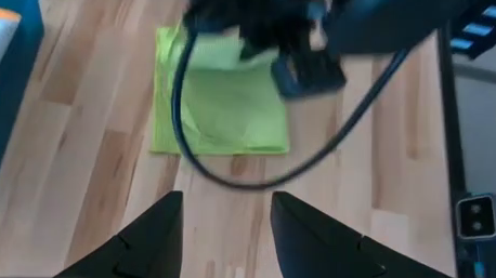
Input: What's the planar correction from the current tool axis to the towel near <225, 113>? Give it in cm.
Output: 2 centimetres right and 5 centimetres down
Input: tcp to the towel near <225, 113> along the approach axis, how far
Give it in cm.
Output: approx. 30 centimetres
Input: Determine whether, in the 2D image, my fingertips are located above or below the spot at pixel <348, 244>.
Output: above
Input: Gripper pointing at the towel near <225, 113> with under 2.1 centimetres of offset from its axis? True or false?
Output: false
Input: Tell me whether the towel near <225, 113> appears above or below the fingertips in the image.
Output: above
